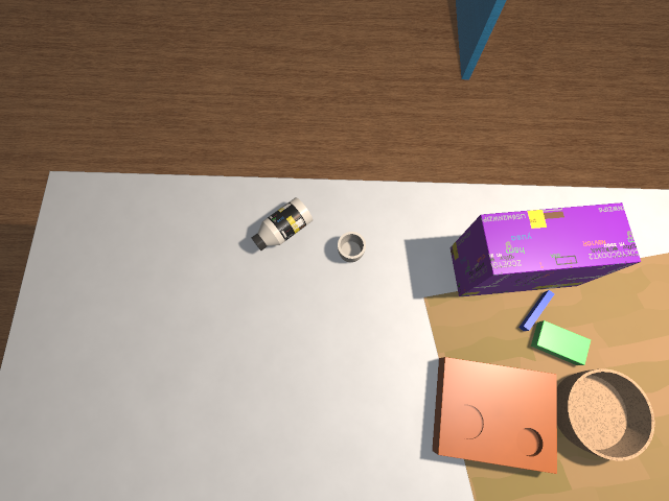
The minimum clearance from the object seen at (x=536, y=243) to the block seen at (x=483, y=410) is 111 mm.
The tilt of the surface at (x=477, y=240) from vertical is 0°.
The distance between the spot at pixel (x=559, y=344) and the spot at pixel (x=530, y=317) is 62 mm.
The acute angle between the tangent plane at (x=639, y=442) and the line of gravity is 3°.
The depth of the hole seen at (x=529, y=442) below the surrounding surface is 12 mm.
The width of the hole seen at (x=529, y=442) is 41 mm.
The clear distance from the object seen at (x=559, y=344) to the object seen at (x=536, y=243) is 57 mm.
